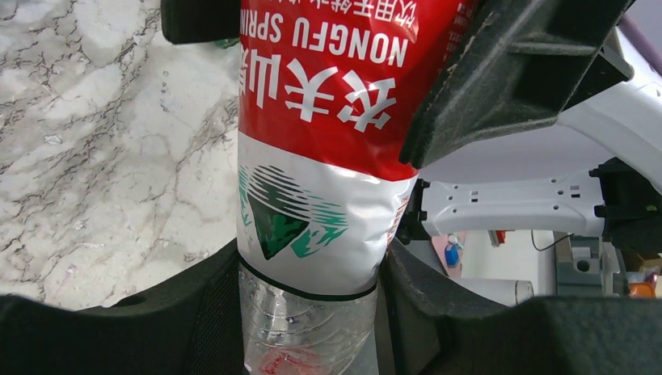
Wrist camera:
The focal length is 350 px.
- camera distance difference point (166, 156) vs the red label at (324, 113) (metres): 0.262
- camera-to-point (83, 11) distance (metres): 0.294
- far object point (375, 128) vs point (77, 279): point (77, 279)
- distance from camera to point (318, 106) (metres): 0.079
- which nearer point (499, 59) or point (508, 196): point (499, 59)
- real distance the red label at (324, 113) to point (77, 279) (metres): 0.288
